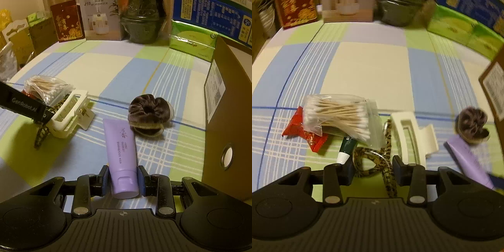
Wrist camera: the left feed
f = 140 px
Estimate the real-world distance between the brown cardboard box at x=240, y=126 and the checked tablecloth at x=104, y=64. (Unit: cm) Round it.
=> 31 cm
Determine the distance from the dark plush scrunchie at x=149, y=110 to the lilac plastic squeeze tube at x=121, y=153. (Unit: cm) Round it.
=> 8 cm
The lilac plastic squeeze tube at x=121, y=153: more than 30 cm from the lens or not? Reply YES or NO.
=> NO
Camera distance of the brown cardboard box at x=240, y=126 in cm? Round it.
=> 9 cm
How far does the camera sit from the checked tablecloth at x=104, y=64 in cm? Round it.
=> 32 cm
